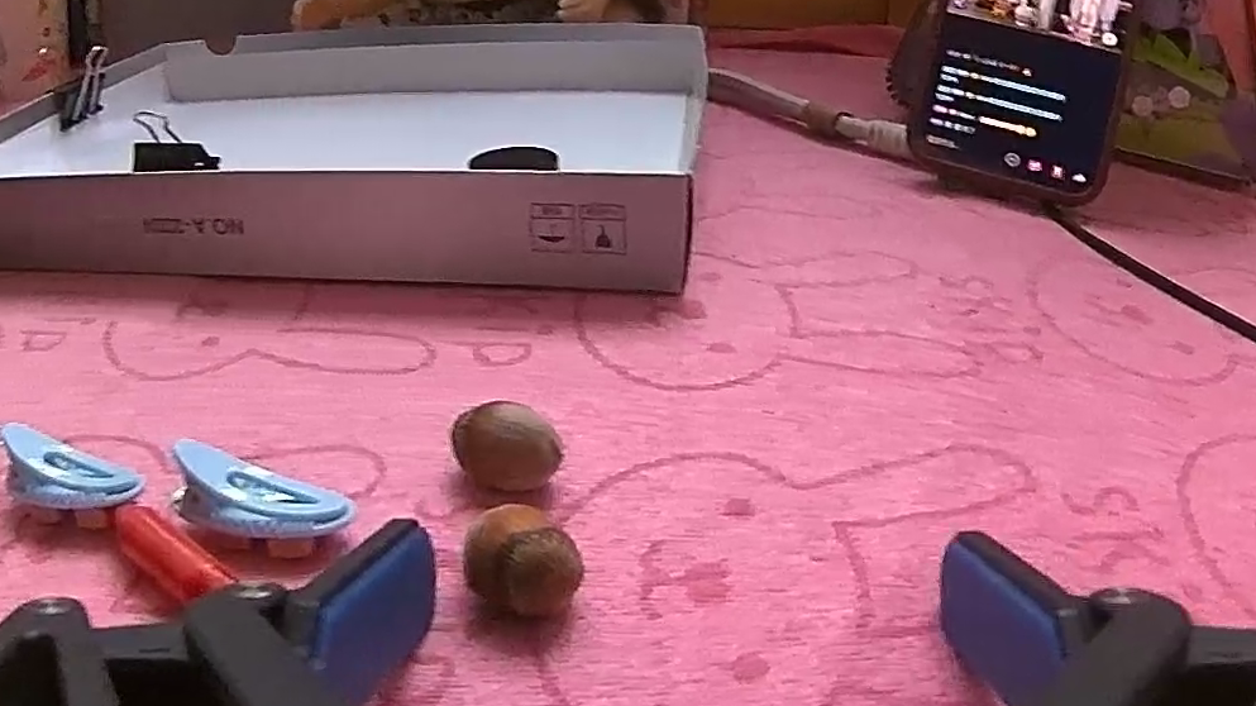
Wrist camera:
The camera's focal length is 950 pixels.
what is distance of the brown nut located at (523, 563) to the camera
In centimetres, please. 15.1 cm
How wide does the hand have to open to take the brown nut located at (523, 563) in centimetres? 2.1 cm
